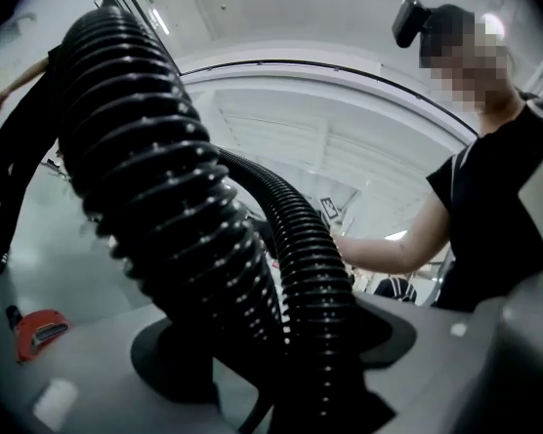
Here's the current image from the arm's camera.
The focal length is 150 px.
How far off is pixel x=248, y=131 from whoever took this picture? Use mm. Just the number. 2673
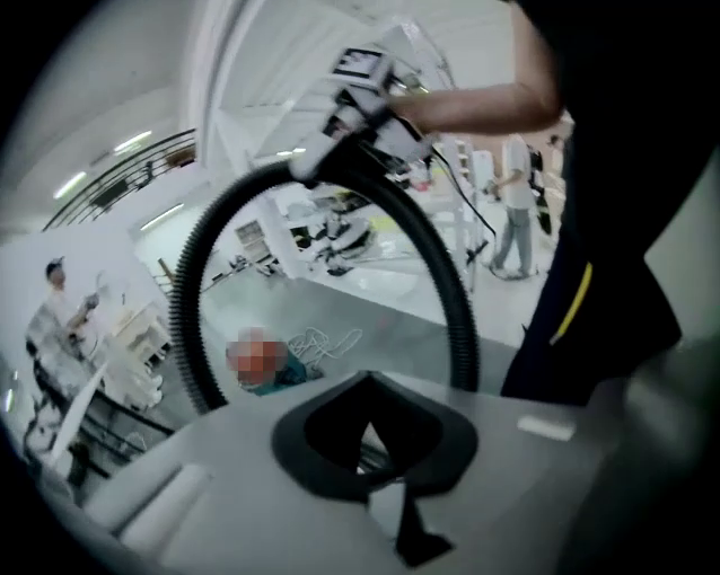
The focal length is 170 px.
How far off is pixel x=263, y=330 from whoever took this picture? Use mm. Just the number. 1571
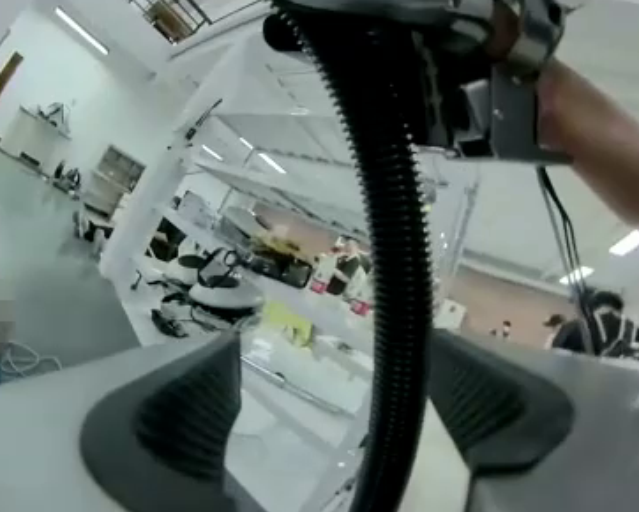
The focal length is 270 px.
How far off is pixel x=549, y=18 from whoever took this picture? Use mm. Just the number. 76
